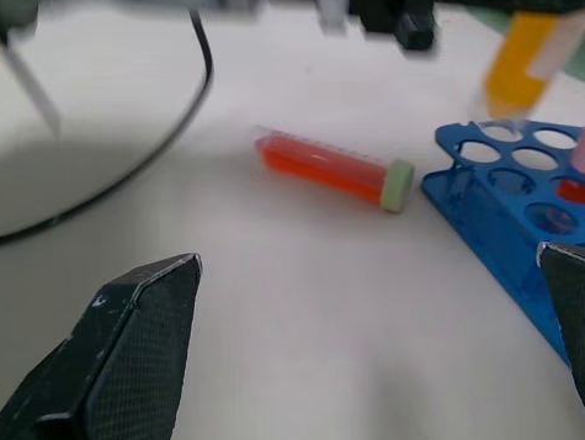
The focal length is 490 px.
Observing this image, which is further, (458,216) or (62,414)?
(458,216)

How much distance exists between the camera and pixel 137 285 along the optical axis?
0.076 m

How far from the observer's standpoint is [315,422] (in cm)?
19.8

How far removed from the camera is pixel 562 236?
0.782 feet

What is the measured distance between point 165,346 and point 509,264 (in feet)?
0.757

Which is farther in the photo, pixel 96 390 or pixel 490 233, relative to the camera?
pixel 490 233

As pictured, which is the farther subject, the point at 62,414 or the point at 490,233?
the point at 490,233

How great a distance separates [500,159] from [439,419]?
0.160 metres

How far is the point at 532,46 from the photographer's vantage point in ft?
0.760

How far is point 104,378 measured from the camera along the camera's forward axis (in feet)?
0.200

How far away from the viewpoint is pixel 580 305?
8.3 cm

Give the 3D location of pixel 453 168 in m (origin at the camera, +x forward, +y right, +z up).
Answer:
(0.324, 0.109, 0.035)

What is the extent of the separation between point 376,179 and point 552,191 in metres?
0.103

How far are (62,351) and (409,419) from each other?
0.562ft

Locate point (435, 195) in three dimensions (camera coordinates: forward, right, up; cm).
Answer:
(31.7, 9.5, 1.6)

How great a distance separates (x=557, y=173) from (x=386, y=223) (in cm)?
10.5

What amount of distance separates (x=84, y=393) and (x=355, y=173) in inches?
10.53

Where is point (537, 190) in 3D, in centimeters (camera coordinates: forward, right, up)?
(26.3, 13.7, 1.7)

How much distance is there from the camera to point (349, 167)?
31.4cm

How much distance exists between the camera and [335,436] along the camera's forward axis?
193 millimetres

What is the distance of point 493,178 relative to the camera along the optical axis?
27.6cm
